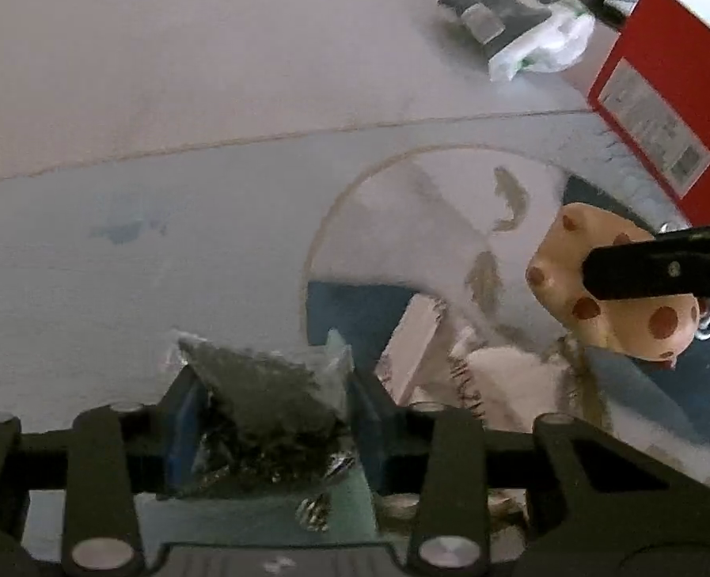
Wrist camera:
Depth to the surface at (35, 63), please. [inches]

10.6 in

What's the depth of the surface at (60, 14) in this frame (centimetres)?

30.1 cm

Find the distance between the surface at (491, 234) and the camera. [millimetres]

285 mm

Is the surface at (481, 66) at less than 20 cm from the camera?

No

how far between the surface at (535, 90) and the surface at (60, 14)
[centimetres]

32.1 cm

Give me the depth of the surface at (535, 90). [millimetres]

391 mm

